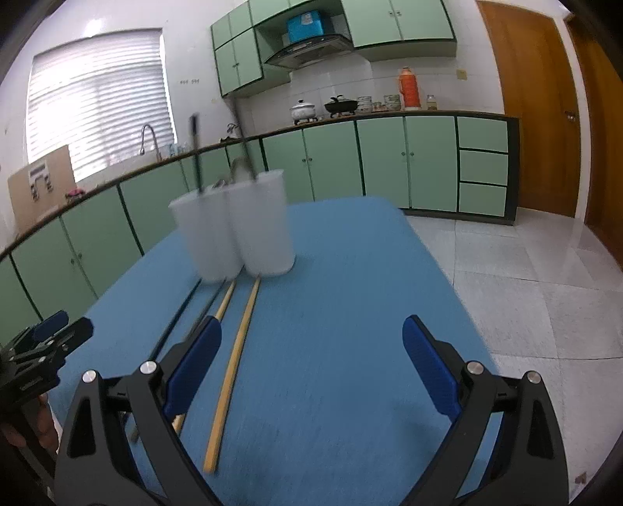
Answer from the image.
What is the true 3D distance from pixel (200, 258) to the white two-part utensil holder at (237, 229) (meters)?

0.07

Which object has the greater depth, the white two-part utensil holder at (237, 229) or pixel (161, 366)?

white two-part utensil holder at (237, 229)

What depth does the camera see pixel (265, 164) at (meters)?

2.12

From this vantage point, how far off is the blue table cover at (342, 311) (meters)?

0.23

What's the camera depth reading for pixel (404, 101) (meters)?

1.33

